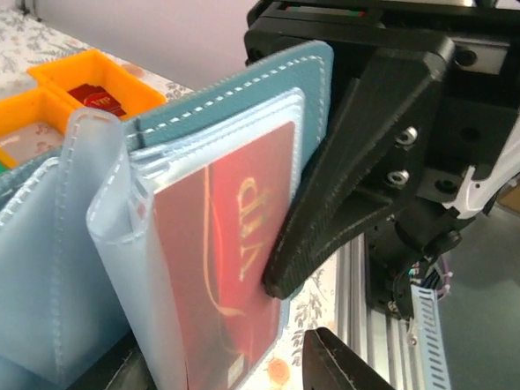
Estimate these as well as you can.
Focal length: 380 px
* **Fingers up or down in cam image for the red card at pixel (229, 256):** up
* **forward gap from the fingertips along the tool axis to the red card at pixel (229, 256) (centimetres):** 1.0
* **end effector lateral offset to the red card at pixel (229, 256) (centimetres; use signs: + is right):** -0.1
